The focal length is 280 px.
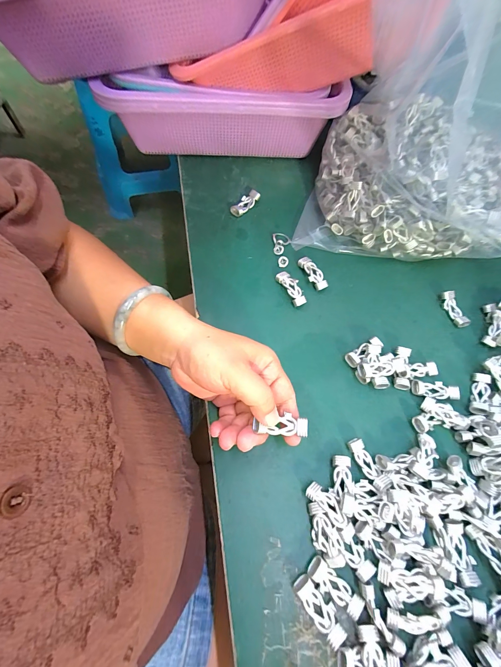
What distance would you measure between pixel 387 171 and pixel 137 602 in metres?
0.427

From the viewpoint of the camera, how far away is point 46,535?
133 mm

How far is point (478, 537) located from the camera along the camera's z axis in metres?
0.236

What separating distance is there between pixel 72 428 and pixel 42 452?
1.7 centimetres

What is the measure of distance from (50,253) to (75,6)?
224mm

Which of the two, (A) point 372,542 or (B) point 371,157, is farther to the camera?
(B) point 371,157

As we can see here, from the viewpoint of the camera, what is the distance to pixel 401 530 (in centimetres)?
23.1

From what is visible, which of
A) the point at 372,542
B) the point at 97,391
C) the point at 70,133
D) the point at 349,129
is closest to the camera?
the point at 97,391

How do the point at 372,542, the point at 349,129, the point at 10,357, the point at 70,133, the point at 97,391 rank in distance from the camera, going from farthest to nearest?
the point at 70,133 → the point at 349,129 → the point at 372,542 → the point at 97,391 → the point at 10,357

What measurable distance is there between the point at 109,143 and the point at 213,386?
3.829ft

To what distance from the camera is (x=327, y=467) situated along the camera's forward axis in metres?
0.256

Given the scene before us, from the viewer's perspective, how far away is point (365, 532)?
230mm

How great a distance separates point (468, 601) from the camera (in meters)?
0.221

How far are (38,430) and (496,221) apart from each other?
408 mm

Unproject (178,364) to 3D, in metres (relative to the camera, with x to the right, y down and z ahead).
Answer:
(-0.058, 0.026, 0.232)

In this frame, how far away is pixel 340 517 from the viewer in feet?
0.744

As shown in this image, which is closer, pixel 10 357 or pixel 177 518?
pixel 10 357

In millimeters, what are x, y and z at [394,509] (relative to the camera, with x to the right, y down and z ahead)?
(118, 144, 233)

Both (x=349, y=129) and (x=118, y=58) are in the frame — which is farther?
(x=349, y=129)

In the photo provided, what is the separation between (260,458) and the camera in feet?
0.843

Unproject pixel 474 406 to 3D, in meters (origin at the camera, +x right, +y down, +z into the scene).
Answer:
(0.221, 0.072, 0.281)

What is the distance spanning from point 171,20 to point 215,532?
561mm

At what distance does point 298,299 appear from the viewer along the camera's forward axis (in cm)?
31.5
